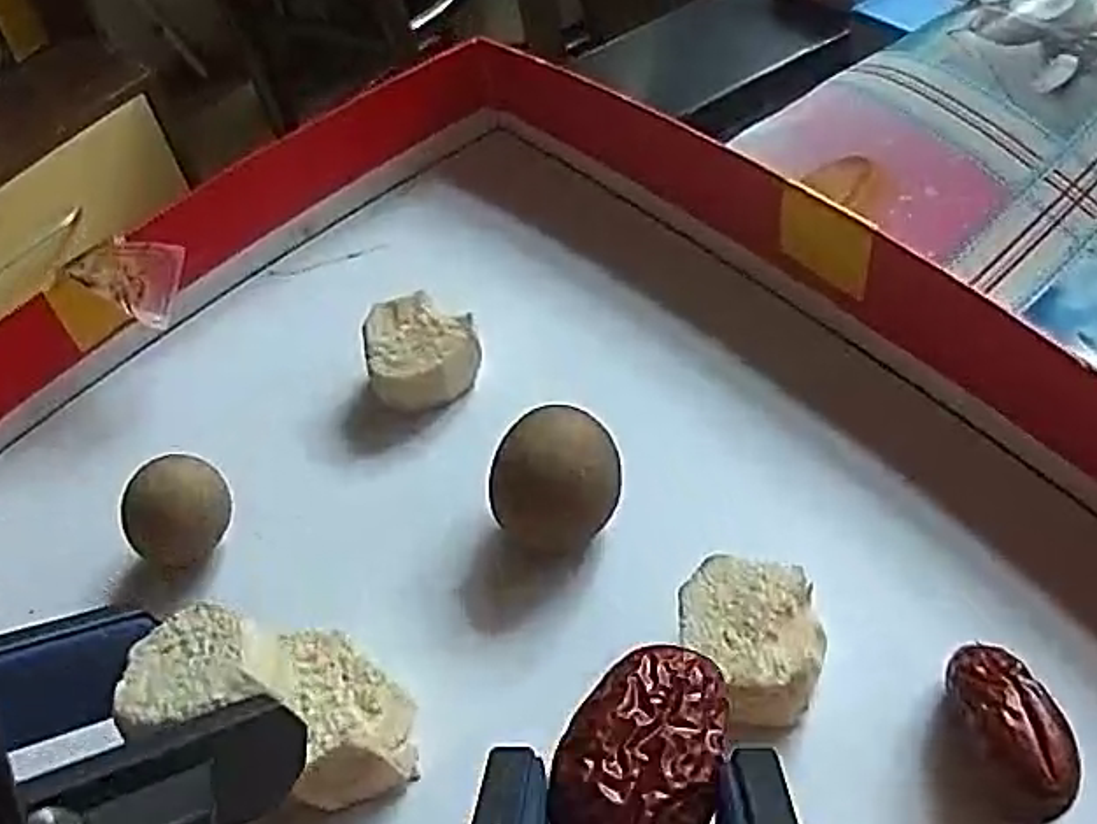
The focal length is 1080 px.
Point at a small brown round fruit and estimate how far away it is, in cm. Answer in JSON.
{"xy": [559, 465], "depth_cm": 18.7}
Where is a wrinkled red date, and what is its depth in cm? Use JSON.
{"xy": [636, 758], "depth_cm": 11.9}
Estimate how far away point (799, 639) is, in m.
0.168
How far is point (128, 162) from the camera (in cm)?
146.3
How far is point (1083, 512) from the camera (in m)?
0.190
